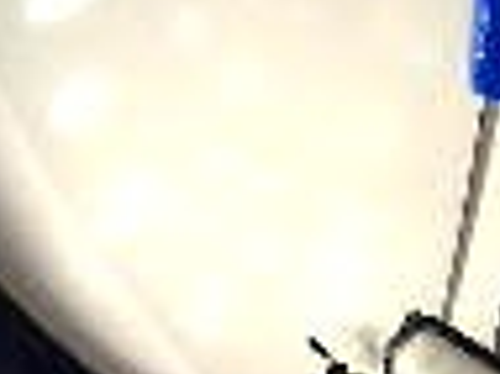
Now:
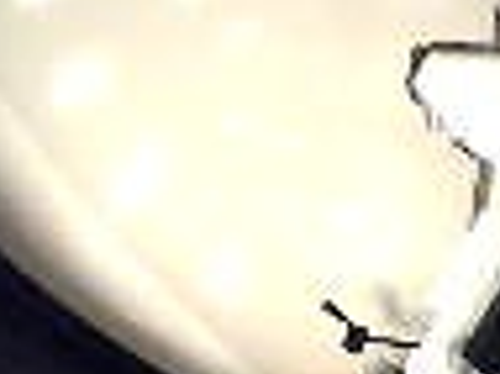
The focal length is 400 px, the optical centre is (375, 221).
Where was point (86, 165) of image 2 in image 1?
[90, 190]
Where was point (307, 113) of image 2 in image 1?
[313, 164]
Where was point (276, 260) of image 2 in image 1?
[265, 296]
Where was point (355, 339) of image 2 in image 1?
out of view
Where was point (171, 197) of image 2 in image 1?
[170, 228]
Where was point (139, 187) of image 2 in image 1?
[140, 216]
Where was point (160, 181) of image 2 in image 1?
[162, 213]
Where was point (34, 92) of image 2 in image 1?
[48, 114]
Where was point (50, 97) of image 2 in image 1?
[64, 122]
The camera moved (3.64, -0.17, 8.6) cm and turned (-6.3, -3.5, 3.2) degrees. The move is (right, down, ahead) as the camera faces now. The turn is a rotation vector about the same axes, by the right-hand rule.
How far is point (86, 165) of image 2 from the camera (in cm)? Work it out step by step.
Same point in image 1: (90, 190)
Lens distortion: too large to triangulate
Depth by eye: about 101.6 cm
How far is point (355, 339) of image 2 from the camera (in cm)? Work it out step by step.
Same point in image 1: out of view, so can't triangulate
Depth by eye: about 126.4 cm
